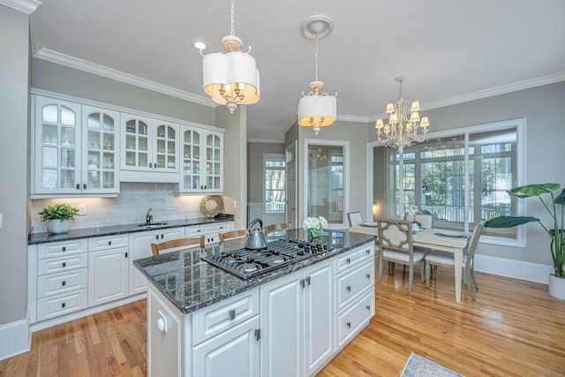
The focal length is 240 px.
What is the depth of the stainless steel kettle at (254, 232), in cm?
186.2
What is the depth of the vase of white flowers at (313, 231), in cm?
214.8
